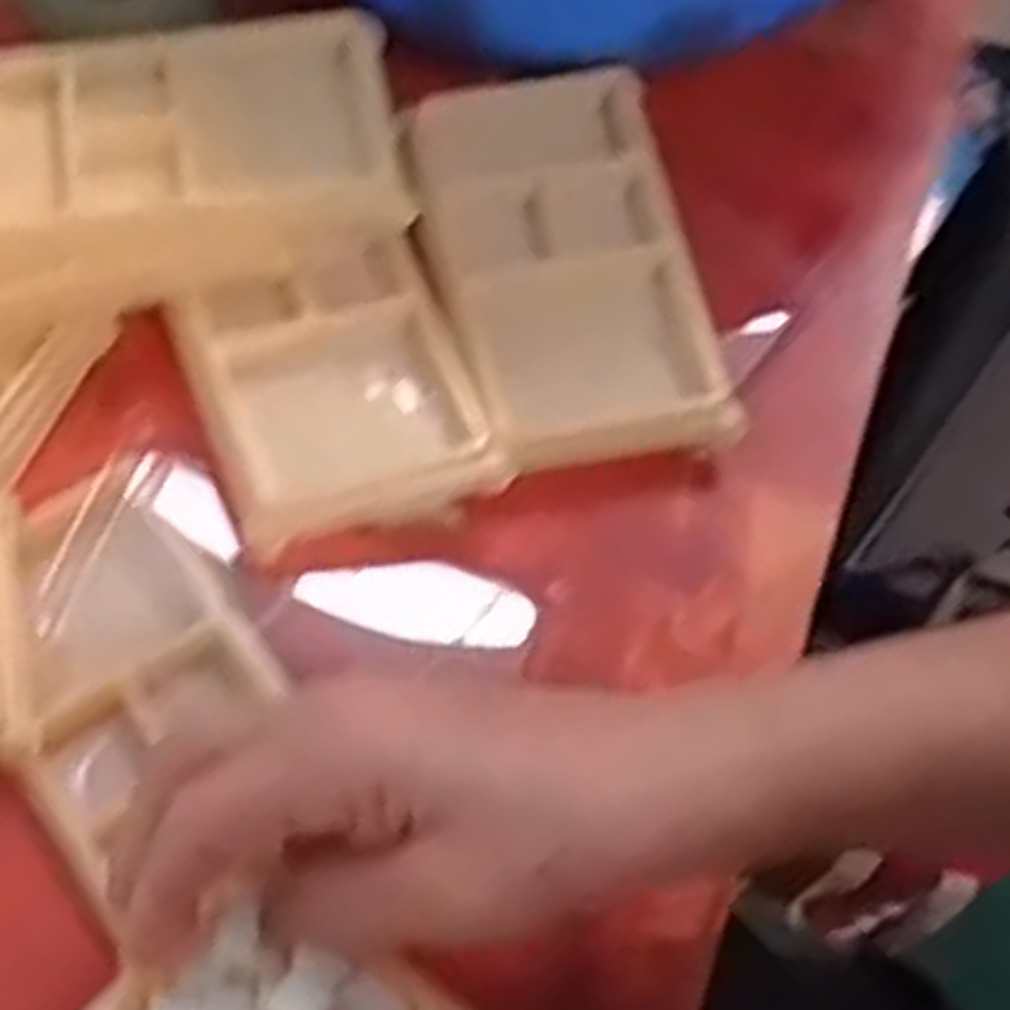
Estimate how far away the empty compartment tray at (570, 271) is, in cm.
46.4
